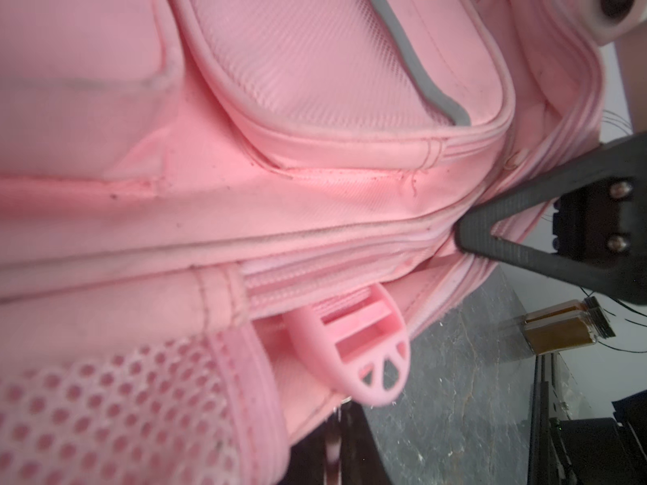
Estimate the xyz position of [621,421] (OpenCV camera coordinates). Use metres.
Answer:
(0.311, 0.175, 0.270)

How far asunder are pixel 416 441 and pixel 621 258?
0.498 feet

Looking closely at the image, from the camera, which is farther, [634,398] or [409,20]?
[634,398]

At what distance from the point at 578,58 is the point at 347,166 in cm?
12.5

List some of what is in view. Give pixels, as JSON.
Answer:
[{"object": "zip", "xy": [344, 273]}]

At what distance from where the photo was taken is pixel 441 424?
0.20 meters

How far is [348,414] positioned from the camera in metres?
0.07

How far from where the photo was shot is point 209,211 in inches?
2.45

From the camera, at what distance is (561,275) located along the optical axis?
0.382ft

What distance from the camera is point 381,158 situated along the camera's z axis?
0.290 ft

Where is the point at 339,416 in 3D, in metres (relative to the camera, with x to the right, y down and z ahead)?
(0.005, 0.046, 0.076)

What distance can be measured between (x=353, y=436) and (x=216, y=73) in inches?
3.54

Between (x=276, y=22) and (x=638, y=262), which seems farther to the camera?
(x=638, y=262)

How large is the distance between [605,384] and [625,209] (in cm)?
61.3

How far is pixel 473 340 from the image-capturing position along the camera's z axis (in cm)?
30.4

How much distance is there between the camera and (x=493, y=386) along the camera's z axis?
28.7 centimetres

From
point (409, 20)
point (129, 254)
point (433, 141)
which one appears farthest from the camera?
point (409, 20)

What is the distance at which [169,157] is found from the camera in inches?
2.42
